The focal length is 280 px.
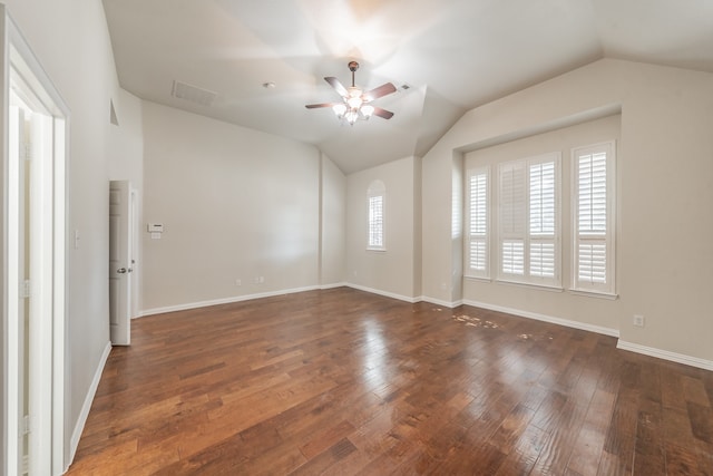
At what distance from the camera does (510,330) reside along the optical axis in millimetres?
3924

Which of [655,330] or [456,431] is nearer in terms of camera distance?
[456,431]

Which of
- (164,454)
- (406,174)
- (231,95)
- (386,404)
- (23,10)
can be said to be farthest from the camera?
(406,174)

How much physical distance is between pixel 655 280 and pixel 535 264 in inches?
54.8

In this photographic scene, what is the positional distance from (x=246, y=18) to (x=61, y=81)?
1.85 metres

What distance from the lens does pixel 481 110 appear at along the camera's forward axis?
4613mm

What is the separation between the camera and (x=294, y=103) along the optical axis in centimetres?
455

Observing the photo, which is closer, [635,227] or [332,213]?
[635,227]

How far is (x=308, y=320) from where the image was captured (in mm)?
4344

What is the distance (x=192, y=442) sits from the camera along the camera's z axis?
1812mm

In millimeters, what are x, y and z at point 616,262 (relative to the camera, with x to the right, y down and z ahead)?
(3412, 321, 3643)

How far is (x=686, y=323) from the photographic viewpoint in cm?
295

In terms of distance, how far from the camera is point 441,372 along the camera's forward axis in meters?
2.73

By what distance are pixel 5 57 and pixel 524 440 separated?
10.3 feet

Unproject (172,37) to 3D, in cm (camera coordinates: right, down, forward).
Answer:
(-202, -220, 305)

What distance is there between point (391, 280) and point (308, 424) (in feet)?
13.8

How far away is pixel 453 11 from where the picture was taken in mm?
2666

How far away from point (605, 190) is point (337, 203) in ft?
16.8

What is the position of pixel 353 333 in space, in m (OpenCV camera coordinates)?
(-0.04, 1.31, 3.78)

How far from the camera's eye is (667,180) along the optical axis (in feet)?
9.94

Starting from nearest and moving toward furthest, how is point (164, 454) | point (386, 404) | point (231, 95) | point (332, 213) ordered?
point (164, 454)
point (386, 404)
point (231, 95)
point (332, 213)

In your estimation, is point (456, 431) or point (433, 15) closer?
point (456, 431)

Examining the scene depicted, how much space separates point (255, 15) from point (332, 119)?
256 cm
